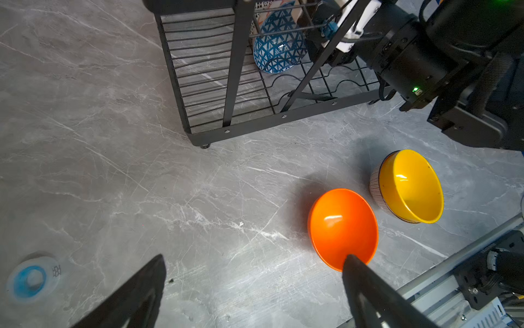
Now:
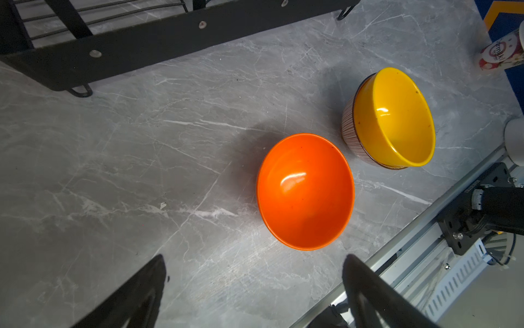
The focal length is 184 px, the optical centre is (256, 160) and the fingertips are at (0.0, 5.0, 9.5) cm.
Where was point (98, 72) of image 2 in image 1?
[221, 138]
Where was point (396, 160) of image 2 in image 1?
[410, 216]
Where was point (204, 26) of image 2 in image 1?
[285, 116]
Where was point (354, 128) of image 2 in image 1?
[379, 188]
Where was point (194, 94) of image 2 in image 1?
[267, 151]
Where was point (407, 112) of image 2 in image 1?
[420, 181]
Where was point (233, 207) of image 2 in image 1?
[286, 232]
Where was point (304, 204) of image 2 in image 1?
[340, 238]
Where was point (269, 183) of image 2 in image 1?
[315, 220]
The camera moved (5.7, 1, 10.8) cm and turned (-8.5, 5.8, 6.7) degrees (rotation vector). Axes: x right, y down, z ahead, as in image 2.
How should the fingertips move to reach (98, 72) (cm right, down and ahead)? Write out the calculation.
Match in image 1: (221, 138)
Lens distortion: small
Corrected for the turn = (221, 138) rotated by (8.5, -5.8, -6.7) degrees = (196, 114)
Parallax in x = 196 - 98 = 98 px
Pixels from centre = 196 - 256 = -60 px
Depth = (focal length · move right - pixels from centre · move ahead) / parallax = (184 · 5.7 - (-60) · 10.8) / 98 = (1048.8 - (-648)) / 98 = 1696.8 / 98 = 17.3 cm
Right of the camera ≈ -14.9 cm
Down from the camera ≈ -7.8 cm
Offset = (right, down, depth) - fingertips = (-14.9, -7.8, 17.3) - (0.0, 5.0, 9.5) = (-14.9, -12.8, 7.8) cm
Between the fingers? no
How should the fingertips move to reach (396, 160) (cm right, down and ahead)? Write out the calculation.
Match in image 1: (410, 216)
Lens distortion: small
Corrected for the turn = (410, 216) rotated by (8.5, -5.8, -6.7) degrees = (381, 169)
Parallax in x = 381 - 396 = -15 px
Pixels from centre = 381 - 256 = 125 px
Depth = (focal length · move right - pixels from centre · move ahead) / parallax = (184 · 5.7 - 125 · 10.8) / (-15) = (1048.8 - 1350) / (-15) = -301.2 / (-15) = 20.1 cm
Right of the camera = (x - centre x) · depth / focal length = (396 - 256) · 20.1 / 184 = 15.3 cm
Down from the camera = (y - centre y) · depth / focal length = (160 - 160) · 20.1 / 184 = 0.0 cm
Offset = (right, down, depth) - fingertips = (15.3, 0.0, 20.1) - (0.0, 5.0, 9.5) = (15.3, -5.0, 10.6) cm
Between the fingers? no
